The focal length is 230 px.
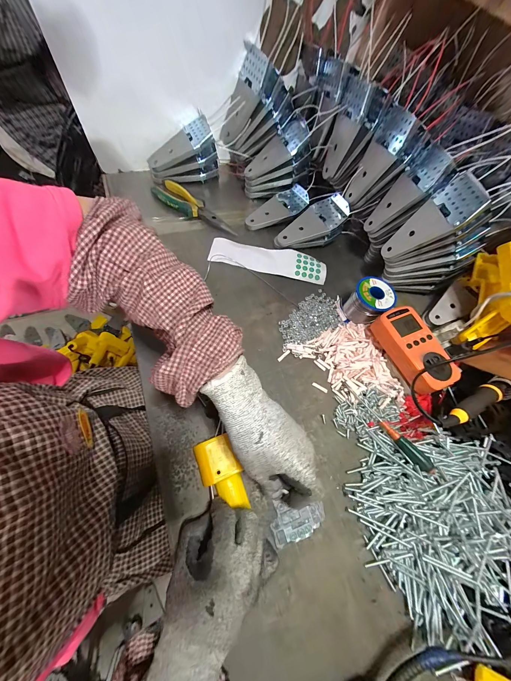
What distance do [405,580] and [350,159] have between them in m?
0.630

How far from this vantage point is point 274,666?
0.762ft

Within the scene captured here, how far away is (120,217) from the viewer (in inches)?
8.59

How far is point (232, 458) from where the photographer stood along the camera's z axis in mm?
283

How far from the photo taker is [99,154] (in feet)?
1.497

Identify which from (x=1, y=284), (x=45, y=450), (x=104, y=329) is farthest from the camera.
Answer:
(x=104, y=329)

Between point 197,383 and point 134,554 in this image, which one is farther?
point 134,554

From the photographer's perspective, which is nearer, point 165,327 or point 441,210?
point 165,327

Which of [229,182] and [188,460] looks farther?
[229,182]

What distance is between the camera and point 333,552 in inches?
10.98

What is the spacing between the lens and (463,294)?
42.9 cm

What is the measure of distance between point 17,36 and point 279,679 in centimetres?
125.0

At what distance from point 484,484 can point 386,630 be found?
8.31 inches

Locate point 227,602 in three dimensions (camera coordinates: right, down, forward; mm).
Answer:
(-23, 220, 197)

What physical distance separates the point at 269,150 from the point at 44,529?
64.3 centimetres

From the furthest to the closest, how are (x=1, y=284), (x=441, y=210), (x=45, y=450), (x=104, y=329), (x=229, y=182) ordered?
(x=104, y=329) > (x=229, y=182) > (x=441, y=210) > (x=45, y=450) > (x=1, y=284)

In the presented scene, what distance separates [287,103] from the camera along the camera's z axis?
1.461 feet

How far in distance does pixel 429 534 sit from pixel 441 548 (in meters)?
0.018

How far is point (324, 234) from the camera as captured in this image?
455mm

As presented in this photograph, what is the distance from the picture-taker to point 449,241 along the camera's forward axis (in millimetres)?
359

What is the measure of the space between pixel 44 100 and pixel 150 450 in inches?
42.40

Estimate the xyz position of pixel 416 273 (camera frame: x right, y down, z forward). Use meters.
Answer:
(0.292, -0.121, 0.424)

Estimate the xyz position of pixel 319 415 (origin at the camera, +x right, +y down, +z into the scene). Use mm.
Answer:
(93, 111, 344)
